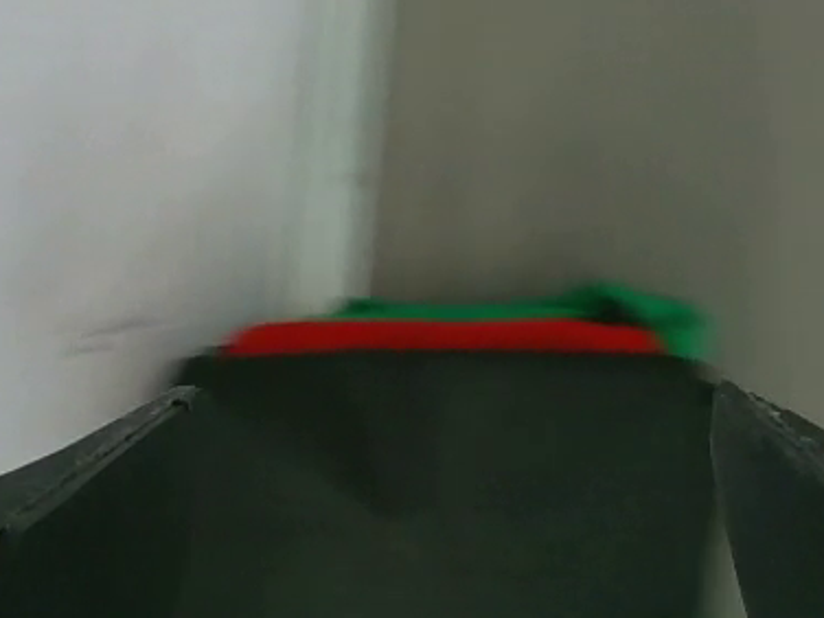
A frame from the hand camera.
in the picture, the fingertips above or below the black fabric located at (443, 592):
above
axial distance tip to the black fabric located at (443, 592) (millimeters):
52
